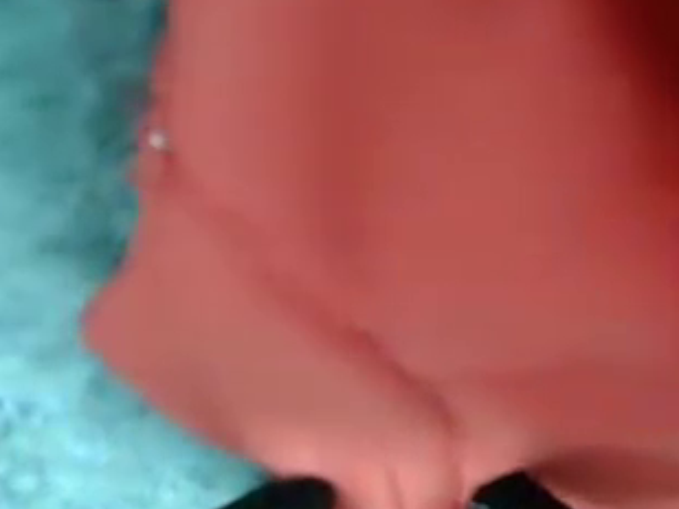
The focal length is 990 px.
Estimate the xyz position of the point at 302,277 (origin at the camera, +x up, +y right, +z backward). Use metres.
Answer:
(-0.002, -0.003, -0.092)

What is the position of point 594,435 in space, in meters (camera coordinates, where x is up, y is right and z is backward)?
(-0.021, 0.030, -0.113)

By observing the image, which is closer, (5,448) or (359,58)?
(359,58)

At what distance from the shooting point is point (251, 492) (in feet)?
0.37

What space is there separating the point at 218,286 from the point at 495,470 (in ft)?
0.14

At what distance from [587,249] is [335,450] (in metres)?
0.04

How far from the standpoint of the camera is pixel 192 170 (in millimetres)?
84

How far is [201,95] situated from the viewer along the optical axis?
0.262 ft

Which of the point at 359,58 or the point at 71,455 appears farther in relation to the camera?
the point at 71,455

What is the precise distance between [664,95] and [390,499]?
0.179 ft

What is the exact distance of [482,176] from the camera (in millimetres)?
88

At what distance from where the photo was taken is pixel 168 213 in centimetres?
8.7

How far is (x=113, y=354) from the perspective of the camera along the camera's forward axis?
0.10 m

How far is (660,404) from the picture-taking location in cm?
10.9

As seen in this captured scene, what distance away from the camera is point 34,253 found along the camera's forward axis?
0.289 ft

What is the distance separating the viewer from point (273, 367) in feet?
0.32

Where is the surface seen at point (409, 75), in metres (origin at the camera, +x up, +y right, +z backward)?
(0.015, 0.006, -0.082)

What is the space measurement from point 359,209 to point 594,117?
0.86 inches

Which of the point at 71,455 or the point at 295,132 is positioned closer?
the point at 295,132
